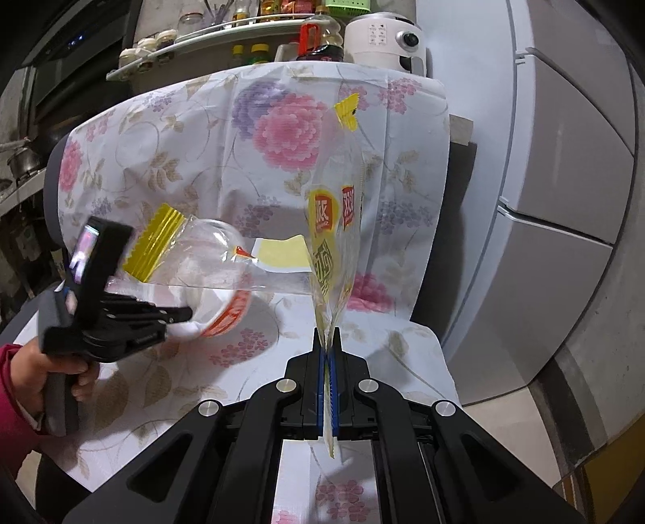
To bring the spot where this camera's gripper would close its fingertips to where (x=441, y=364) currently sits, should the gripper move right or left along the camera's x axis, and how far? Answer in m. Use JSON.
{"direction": "right", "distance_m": 0.133}

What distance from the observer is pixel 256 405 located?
67mm

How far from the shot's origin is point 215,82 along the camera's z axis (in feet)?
0.842

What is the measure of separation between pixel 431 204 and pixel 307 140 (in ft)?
0.593

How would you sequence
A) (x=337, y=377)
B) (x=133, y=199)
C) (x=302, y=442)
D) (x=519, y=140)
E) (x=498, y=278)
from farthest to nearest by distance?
1. (x=498, y=278)
2. (x=133, y=199)
3. (x=519, y=140)
4. (x=302, y=442)
5. (x=337, y=377)

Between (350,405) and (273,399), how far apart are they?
0.025 meters

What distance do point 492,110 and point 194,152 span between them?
1.567 feet

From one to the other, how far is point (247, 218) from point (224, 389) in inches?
8.57

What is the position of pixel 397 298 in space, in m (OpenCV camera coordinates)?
(0.111, 0.036, 0.366)

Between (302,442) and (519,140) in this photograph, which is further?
(519,140)

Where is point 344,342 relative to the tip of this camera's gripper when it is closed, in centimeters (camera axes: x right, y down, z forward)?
(2.3, 4.4, 15.7)

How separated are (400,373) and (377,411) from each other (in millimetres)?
197

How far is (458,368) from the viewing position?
47.8 cm

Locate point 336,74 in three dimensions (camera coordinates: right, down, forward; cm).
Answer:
(1.6, -27.4, 25.8)

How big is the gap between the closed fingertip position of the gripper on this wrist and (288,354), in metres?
0.158

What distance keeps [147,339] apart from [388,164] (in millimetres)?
318

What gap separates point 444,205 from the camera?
0.487 metres

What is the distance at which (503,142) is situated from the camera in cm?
27.5

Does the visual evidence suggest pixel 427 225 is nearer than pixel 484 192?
Yes

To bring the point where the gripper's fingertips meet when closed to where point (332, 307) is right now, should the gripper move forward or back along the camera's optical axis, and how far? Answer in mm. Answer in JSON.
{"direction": "back", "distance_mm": 27}

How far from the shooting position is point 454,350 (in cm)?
44.2

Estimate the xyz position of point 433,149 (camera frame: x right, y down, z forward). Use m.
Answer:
(0.139, -0.160, 0.268)

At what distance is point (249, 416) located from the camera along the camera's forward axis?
0.204ft

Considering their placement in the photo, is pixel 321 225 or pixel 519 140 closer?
pixel 321 225

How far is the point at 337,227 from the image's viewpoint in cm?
9.5

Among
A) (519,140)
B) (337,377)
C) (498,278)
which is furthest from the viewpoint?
(498,278)

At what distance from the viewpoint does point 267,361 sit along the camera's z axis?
25.9 centimetres
